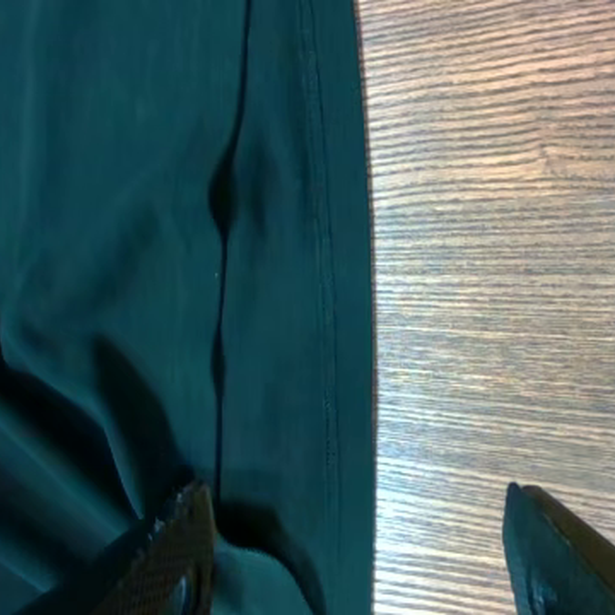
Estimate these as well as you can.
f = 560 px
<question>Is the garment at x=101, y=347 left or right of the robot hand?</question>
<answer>I'd say left.</answer>
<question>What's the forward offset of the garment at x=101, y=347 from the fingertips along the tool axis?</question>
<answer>Close to 12.7 centimeters.</answer>
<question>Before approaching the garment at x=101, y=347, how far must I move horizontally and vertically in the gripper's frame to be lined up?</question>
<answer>Shift 11.2 centimeters to the left and 3.9 centimeters down.</answer>
